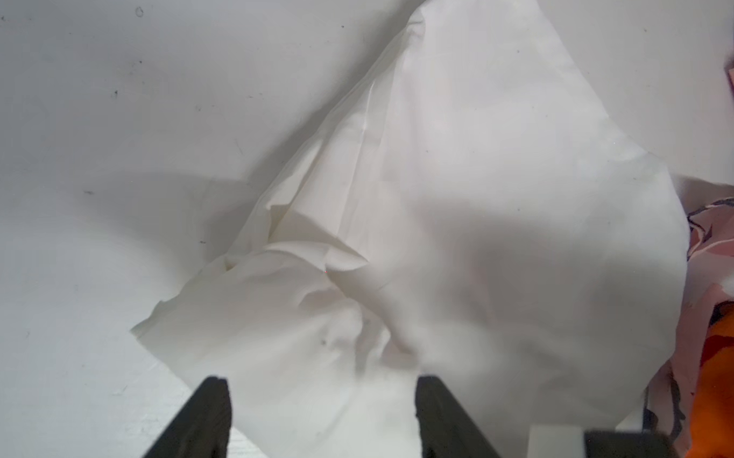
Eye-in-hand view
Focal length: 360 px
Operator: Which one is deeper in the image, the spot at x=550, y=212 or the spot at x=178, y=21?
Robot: The spot at x=550, y=212, I'd say.
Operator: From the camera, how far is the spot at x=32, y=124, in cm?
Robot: Close to 16.3cm.
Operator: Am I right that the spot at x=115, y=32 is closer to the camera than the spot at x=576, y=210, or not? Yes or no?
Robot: yes
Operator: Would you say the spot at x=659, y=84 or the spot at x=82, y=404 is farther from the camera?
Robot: The spot at x=659, y=84 sits farther back.
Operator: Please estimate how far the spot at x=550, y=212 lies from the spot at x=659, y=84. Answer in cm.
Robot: Approximately 19.4cm.
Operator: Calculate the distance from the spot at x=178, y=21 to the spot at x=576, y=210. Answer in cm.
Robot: Straight line: 32.5cm.
